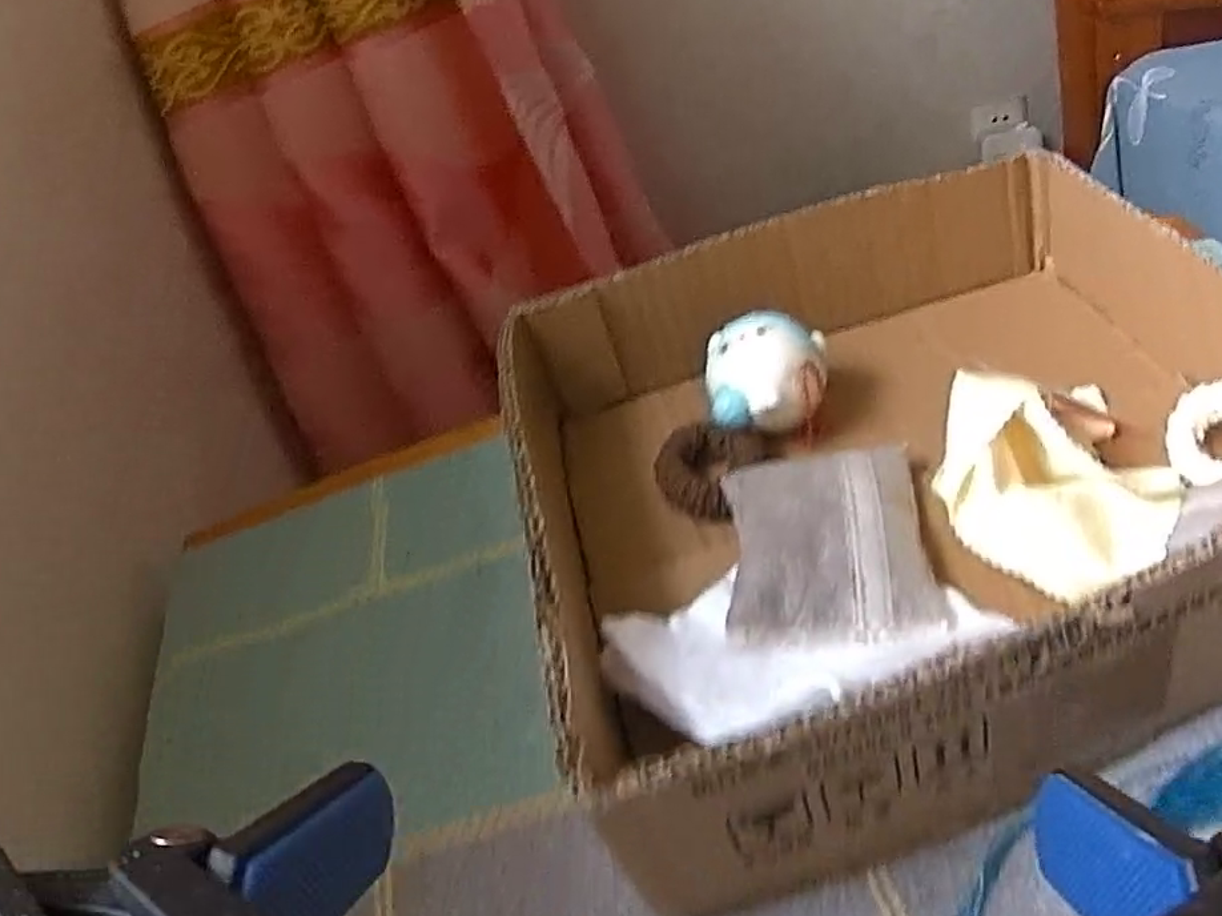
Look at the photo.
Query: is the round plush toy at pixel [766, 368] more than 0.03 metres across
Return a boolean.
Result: True
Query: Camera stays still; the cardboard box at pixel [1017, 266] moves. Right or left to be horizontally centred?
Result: Left
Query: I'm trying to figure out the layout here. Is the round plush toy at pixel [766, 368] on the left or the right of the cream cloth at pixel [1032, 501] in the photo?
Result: Left
